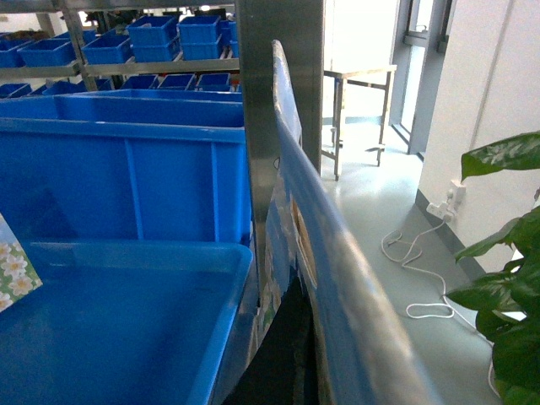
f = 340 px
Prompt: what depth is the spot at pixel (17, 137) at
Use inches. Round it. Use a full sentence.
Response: From where the picture was taken, the spot at pixel (17, 137) is about 15 in away.

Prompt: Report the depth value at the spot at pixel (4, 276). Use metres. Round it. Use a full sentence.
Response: The range from the camera to the spot at pixel (4, 276) is 0.33 m.

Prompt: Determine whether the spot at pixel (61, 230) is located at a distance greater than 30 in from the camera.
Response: no

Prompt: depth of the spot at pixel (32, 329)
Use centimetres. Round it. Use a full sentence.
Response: Looking through the camera, the spot at pixel (32, 329) is about 32 cm away.

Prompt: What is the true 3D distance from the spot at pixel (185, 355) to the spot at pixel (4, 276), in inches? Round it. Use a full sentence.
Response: The spot at pixel (185, 355) and the spot at pixel (4, 276) are 8 in apart.

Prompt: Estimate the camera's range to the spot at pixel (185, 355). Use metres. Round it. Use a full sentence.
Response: The spot at pixel (185, 355) is at a depth of 0.30 m.

